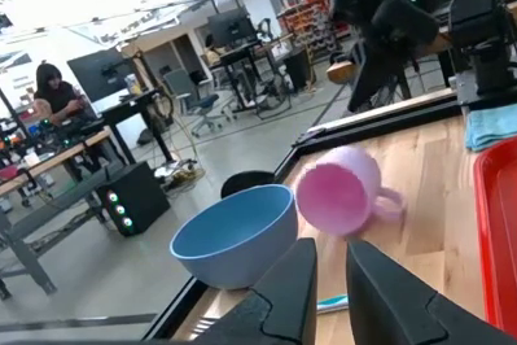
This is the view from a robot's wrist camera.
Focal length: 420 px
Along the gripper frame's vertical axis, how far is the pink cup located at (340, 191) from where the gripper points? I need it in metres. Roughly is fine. The TCP, moving up or down in the end effector's frame to center on the pink cup located at (340, 191), needs to go 0.11 m down.
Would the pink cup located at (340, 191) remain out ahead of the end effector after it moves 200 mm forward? Yes.
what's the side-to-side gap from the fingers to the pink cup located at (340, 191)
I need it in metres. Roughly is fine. For the pink cup located at (340, 191): 0.03 m to the right.
